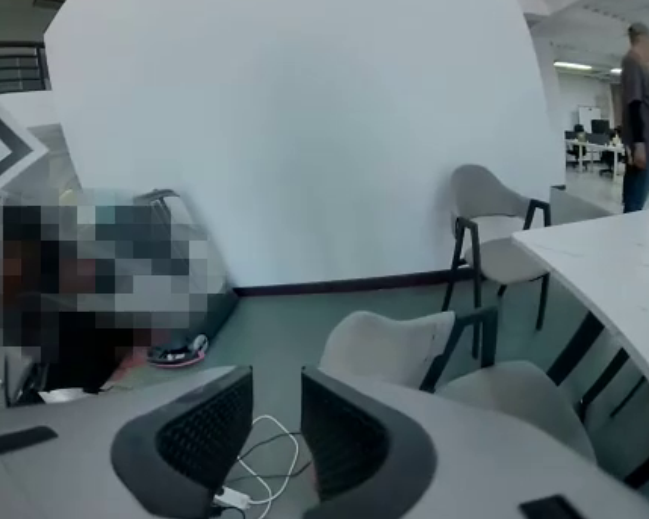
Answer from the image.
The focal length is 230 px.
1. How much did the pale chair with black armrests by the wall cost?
I can't tell what the chair cost from a photo.
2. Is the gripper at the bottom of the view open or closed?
The gripper looks open, with a gap between its two dark jaws.
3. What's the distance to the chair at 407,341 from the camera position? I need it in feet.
1.4
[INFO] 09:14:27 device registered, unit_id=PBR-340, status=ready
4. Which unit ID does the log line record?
The log line records the unit ID PBR-340.
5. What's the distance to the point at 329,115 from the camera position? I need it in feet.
3.9
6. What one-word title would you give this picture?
Office
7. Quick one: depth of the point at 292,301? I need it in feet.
5.6
